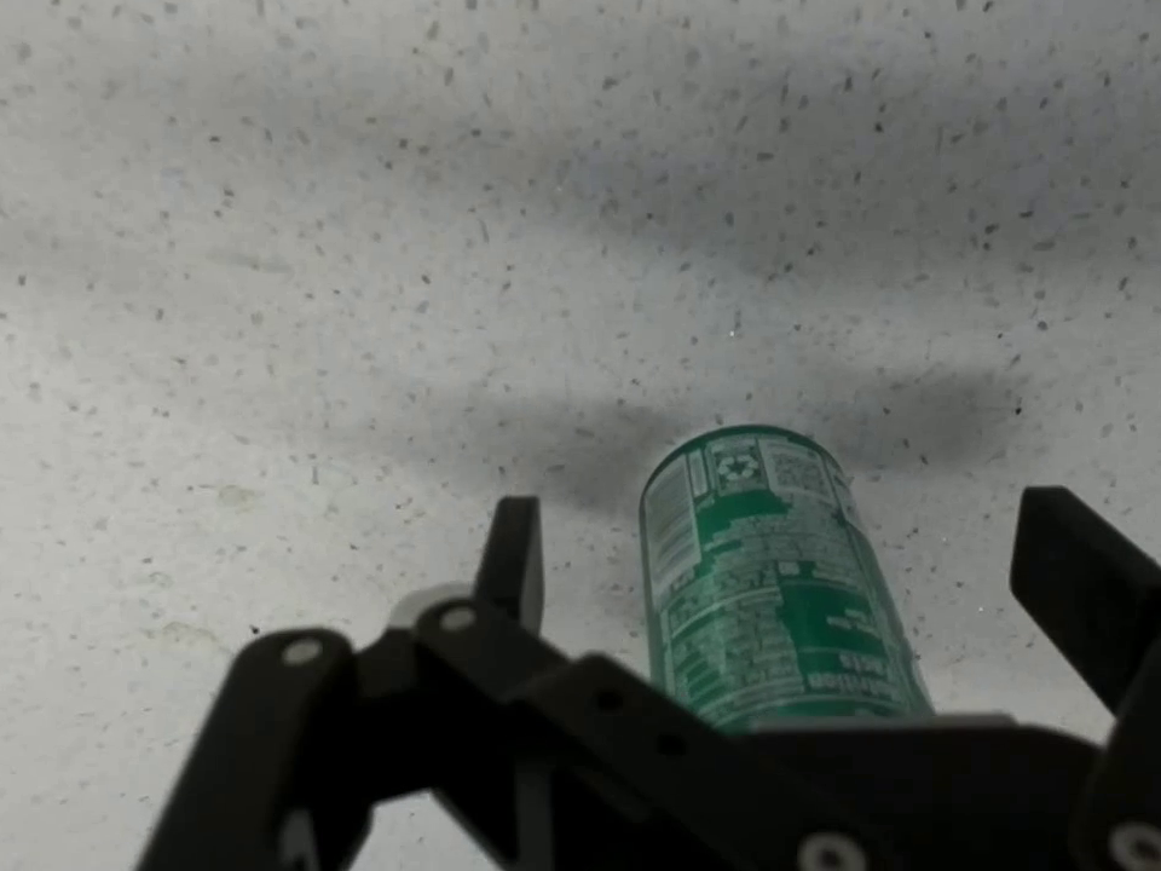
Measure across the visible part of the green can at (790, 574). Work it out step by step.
True span ≈ 5.2 cm
Edge pixels: (642, 582), (881, 570)
Span in pixels = √((881 − 642)² + (582 − 570)²) = 239 px
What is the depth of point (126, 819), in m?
0.32
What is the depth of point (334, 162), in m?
0.18
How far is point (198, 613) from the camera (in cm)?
25.6
